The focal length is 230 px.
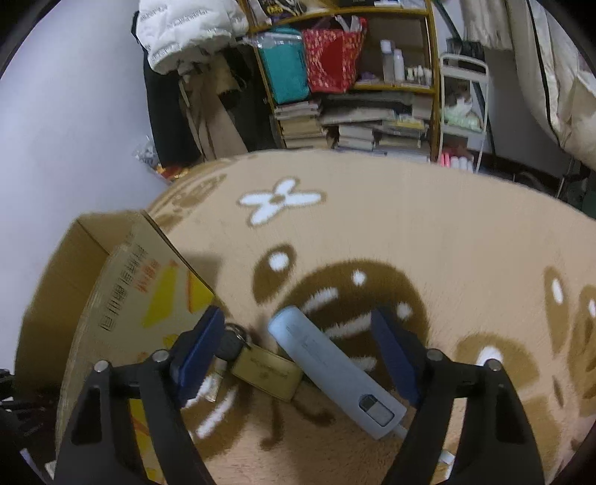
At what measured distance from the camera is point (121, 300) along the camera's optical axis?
101 mm

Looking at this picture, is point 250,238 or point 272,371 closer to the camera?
point 272,371

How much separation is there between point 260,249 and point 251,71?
1059 mm

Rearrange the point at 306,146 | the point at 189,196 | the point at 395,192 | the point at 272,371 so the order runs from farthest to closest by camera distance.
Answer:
the point at 306,146, the point at 189,196, the point at 395,192, the point at 272,371

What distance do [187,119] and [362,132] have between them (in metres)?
0.747

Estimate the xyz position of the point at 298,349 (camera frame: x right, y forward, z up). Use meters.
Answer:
(0.001, 0.139, -0.066)

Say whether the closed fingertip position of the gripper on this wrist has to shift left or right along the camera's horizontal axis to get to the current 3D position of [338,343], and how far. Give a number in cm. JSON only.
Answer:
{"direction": "right", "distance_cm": 2.9}

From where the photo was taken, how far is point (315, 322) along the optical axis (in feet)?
0.552

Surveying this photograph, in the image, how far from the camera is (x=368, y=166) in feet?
0.966

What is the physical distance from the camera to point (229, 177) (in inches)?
14.31

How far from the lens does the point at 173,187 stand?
17.32 inches

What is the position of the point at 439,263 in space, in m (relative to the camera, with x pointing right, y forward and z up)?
(0.125, 0.176, -0.014)

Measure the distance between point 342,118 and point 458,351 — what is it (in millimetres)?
931

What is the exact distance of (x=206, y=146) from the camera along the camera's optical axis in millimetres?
926

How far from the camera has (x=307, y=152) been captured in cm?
36.7

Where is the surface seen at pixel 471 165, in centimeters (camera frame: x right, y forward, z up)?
(75.3, 74.4, 35.3)

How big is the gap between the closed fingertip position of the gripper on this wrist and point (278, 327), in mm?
33

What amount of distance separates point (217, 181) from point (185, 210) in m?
0.077

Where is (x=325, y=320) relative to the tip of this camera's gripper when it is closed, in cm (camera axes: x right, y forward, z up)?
(2.0, 3.9, -1.9)

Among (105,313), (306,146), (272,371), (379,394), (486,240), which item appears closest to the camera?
(105,313)

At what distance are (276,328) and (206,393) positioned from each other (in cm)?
8.4

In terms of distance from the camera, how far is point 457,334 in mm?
132

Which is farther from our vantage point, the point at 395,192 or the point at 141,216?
the point at 395,192

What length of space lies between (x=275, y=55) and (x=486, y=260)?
879mm

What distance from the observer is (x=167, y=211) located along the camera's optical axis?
36.2cm

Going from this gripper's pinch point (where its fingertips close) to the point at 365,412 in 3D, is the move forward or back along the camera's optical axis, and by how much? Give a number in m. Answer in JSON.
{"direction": "back", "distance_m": 0.025}

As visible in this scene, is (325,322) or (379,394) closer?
(379,394)
